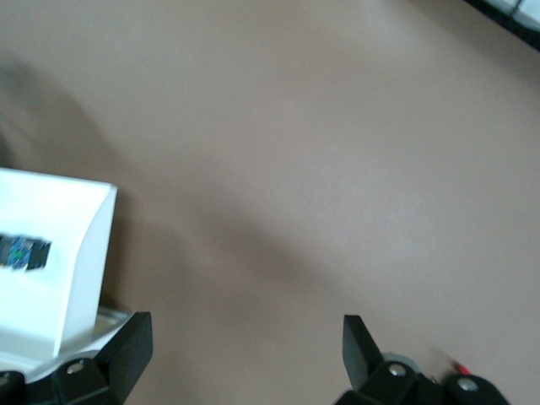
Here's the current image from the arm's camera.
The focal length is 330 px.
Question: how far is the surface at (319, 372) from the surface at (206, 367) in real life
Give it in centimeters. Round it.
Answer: About 15 centimeters.

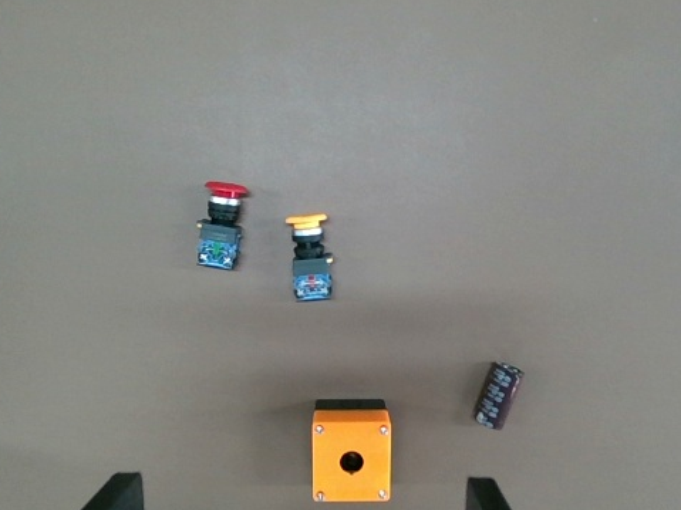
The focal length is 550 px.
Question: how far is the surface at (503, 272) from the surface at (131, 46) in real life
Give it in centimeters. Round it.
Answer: About 41 centimeters.

